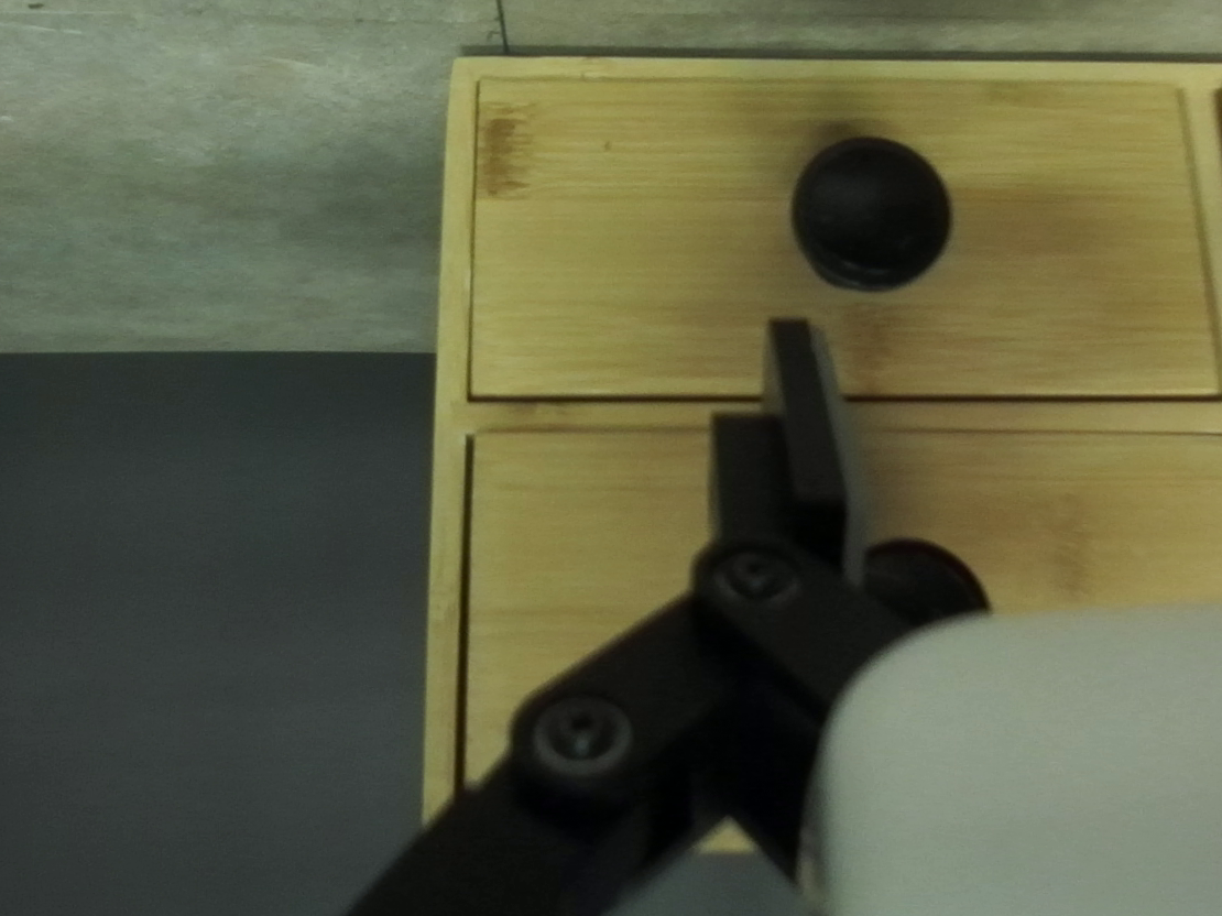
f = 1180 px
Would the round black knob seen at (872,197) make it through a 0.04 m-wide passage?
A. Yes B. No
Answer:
A. Yes
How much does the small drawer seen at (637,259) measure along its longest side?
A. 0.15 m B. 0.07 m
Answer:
A. 0.15 m
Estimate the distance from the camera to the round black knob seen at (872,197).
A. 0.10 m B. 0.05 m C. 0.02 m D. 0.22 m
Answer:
D. 0.22 m
